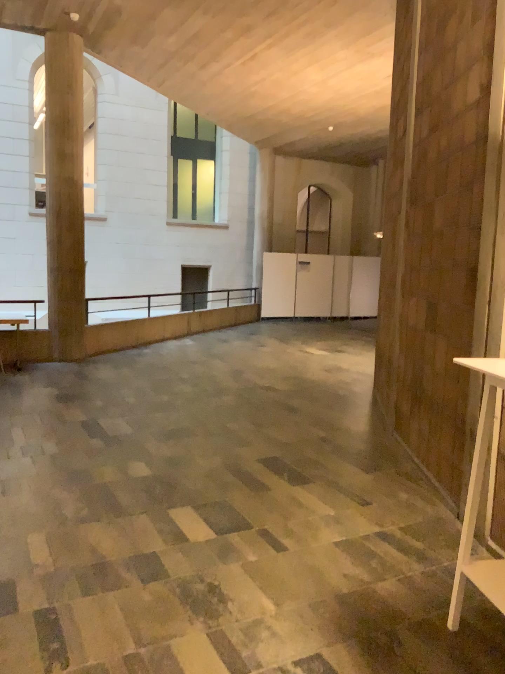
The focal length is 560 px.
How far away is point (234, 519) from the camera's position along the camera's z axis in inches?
136

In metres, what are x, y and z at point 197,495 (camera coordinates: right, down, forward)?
(-0.38, 1.07, 3.77)

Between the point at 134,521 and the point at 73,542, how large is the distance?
387mm

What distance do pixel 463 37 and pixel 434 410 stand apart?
2512 mm

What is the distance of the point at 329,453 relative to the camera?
4.66 metres

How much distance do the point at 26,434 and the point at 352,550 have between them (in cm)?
311

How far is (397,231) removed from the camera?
4977 mm

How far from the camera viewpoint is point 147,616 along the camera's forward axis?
2.46 metres

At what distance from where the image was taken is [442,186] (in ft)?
13.2

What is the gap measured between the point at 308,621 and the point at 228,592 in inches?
16.0

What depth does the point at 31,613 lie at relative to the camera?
245 centimetres

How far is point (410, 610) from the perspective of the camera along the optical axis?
101 inches

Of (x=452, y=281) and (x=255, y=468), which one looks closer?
(x=452, y=281)

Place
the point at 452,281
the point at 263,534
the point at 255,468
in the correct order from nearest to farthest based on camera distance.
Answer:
the point at 263,534 → the point at 452,281 → the point at 255,468

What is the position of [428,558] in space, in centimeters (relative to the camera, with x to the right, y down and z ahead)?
(95, 121, 305)

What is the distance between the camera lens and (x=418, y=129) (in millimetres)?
4582

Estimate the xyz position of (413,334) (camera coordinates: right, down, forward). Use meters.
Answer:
(1.32, -0.01, 4.66)

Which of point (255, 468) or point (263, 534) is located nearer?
point (263, 534)

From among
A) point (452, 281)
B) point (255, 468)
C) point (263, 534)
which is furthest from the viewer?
point (255, 468)

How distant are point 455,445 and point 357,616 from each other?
4.63 feet

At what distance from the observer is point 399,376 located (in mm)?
4977

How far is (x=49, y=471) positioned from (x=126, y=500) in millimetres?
797
